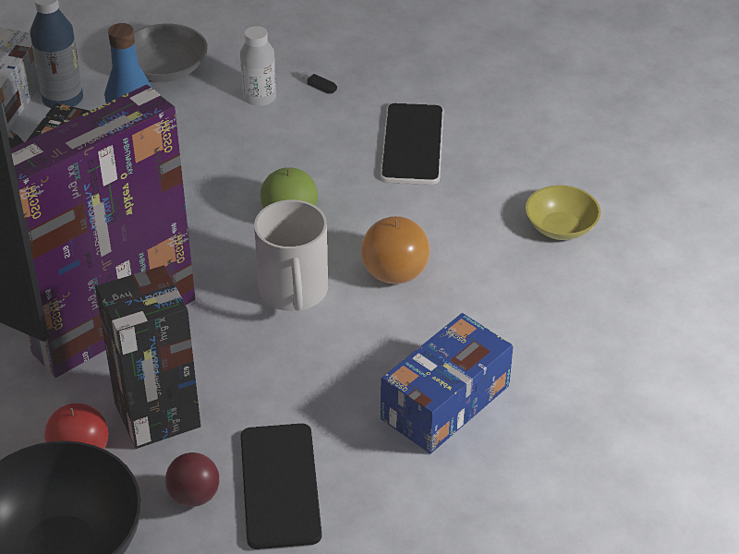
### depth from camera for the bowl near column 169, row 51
about 2.21 m

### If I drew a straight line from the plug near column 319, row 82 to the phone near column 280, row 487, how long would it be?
about 0.70 m

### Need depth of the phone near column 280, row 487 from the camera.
about 1.65 m

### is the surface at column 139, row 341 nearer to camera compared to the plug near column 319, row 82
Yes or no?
yes

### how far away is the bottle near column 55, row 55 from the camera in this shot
about 2.06 m

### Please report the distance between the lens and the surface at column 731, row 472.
about 1.67 m

